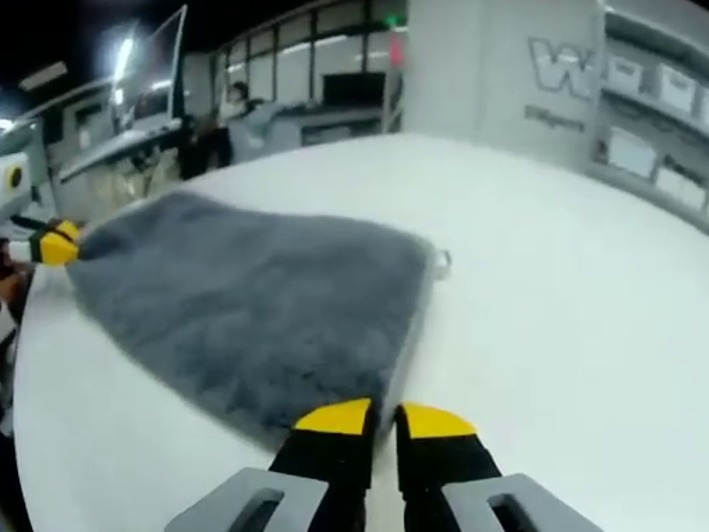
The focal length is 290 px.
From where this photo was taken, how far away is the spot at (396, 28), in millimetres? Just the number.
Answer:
2644
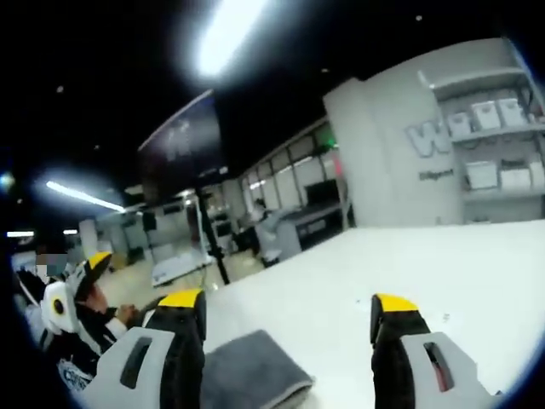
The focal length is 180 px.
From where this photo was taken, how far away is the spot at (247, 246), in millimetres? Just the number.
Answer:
3344
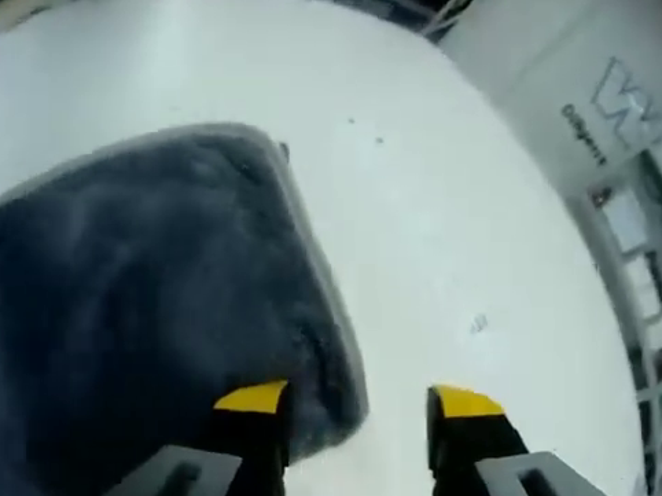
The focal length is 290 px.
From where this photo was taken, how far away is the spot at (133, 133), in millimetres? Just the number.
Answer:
172
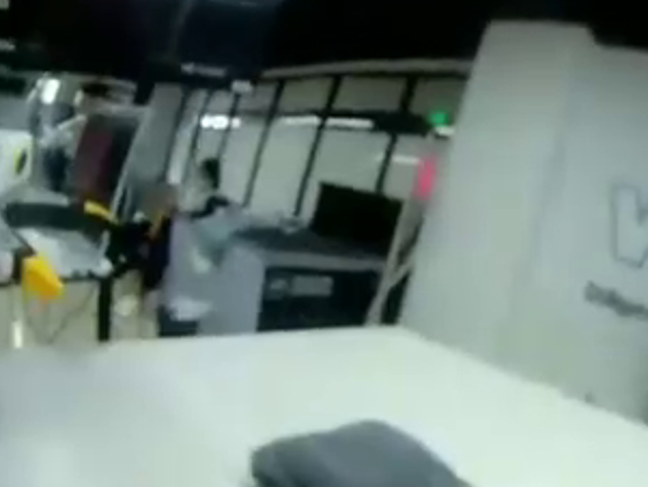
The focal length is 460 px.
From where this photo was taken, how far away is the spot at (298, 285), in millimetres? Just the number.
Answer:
2548
